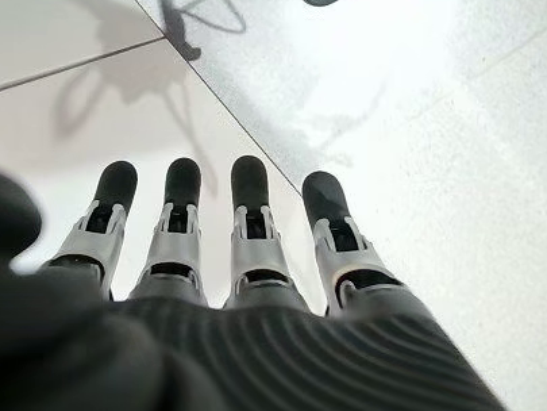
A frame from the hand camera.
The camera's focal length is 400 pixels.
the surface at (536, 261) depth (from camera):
0.659 m
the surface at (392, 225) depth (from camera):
0.634 m
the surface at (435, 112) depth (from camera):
0.571 m
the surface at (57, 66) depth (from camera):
0.239 m
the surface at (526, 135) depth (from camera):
0.586 m
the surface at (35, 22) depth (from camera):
0.242 m
